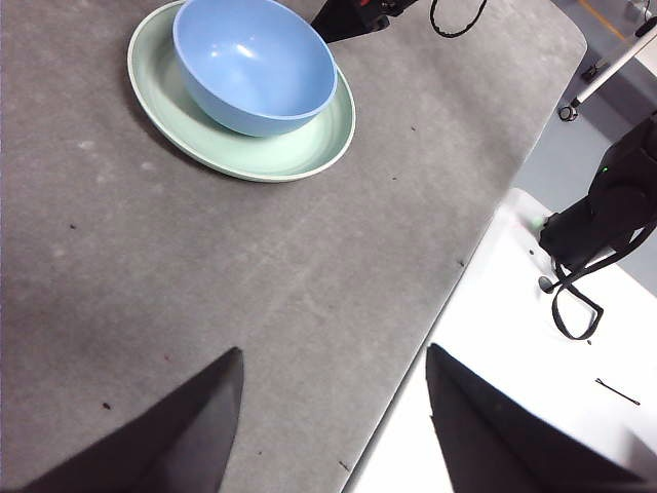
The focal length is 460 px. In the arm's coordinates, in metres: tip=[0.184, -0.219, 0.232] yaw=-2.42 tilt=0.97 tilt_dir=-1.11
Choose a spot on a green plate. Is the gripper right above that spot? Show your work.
Green plate: pixel (258, 154)
Where the gripper would land: (221, 466)
Error right in the image ≈ -0.002 m
Error up in the image ≈ 0.246 m
Image right, in the arm's axes = (cos(yaw), sin(yaw)) = (cos(-2.42), sin(-2.42)) = (-0.751, -0.661)
Image up, in the arm's axes = (-sin(yaw), cos(yaw)) = (0.661, -0.751)
Move = error right × image right + error up × image up = -0.002 × (-0.751, -0.661) + 0.246 × (0.661, -0.751) = (0.164, -0.183) m
New position = tip + move = (0.184, -0.219) + (0.164, -0.183) = (0.348, -0.402) m
Distance to move = √(0.164² + (-0.183)²) = 0.246 m
Lined up (within 0.02 m)? 0.246 ≥ 0.02, so no
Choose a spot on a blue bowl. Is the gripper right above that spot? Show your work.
Blue bowl: pixel (255, 64)
Where the gripper would land: (221, 466)
Error right in the image ≈ -0.016 m (measured parallel to the ground, though from here the point appears right of the landing spot)
Error up in the image ≈ 0.343 m
Image right, in the arm's axes = (cos(yaw), sin(yaw)) = (cos(-2.42), sin(-2.42)) = (-0.751, -0.661)
Image up, in the arm's axes = (-sin(yaw), cos(yaw)) = (0.661, -0.751)
Move = error right × image right + error up × image up = -0.016 × (-0.751, -0.661) + 0.343 × (0.661, -0.751) = (0.239, -0.247) m
New position = tip + move = (0.184, -0.219) + (0.239, -0.247) = (0.423, -0.466) m
Distance to move = √(0.239² + (-0.247)²) = 0.344 m
Lined up (within 0.02 m)? 0.344 ≥ 0.02, so no
